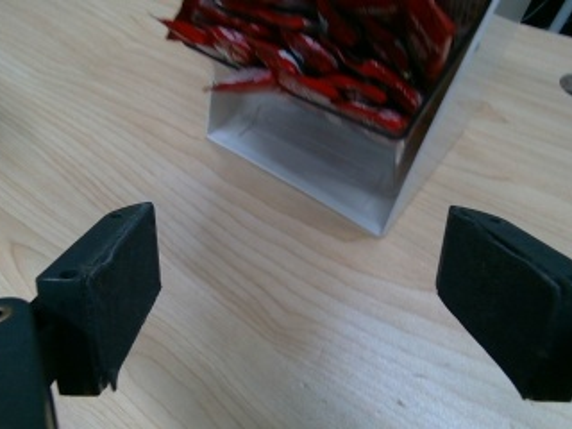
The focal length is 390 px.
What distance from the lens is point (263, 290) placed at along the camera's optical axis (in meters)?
0.20

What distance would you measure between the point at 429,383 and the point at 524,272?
0.12 meters

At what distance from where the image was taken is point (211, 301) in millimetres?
193

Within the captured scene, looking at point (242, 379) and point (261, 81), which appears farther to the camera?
point (242, 379)

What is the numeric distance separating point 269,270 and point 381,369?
0.07 m

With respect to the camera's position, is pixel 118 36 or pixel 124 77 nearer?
pixel 124 77

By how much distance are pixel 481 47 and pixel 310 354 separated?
16.4 centimetres

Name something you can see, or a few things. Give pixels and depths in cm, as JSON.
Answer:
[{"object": "box", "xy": [353, 168], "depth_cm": 25.1}, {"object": "red packets", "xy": [335, 54], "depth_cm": 16.0}]

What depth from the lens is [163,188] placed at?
0.24 meters

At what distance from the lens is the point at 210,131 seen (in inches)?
10.52

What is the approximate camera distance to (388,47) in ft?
0.51

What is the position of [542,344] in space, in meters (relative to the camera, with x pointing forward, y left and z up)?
(0.072, -0.046, -0.023)

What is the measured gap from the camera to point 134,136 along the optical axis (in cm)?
26.6

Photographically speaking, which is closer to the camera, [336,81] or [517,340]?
[517,340]

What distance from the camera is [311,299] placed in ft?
0.65

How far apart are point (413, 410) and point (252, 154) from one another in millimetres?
171

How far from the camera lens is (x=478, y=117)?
0.30m

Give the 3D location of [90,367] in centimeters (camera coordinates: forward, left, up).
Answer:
(6.7, 3.5, -2.7)
